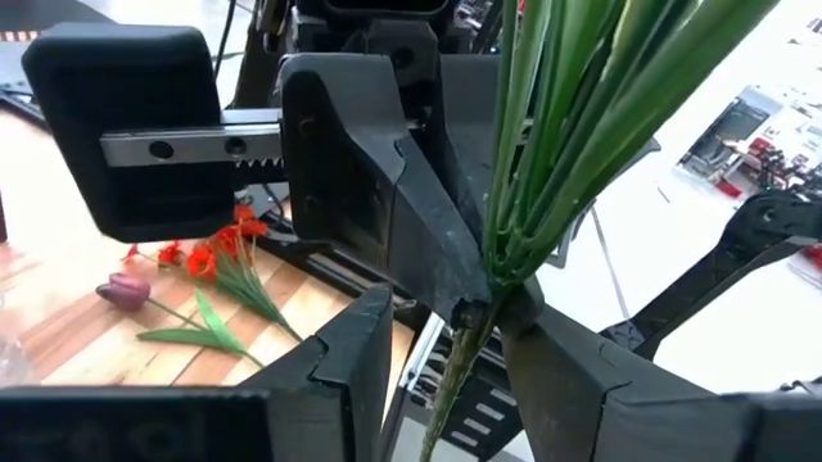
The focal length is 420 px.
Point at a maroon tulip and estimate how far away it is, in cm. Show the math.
Location: (126, 290)
Endpoints: (115, 307), (131, 276)
Span in pixels = sqrt((131 - 115)^2 + (307 - 276)^2) = 35 px
True span: about 3.6 cm
Distance = focal length * true span / span in pixels = 420 * 3.6 / 35 = 43.2 cm
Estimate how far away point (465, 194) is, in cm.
10.2
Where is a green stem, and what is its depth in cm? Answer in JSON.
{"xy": [195, 325], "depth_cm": 48.4}
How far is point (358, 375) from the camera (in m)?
0.068
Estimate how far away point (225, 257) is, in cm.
55.6
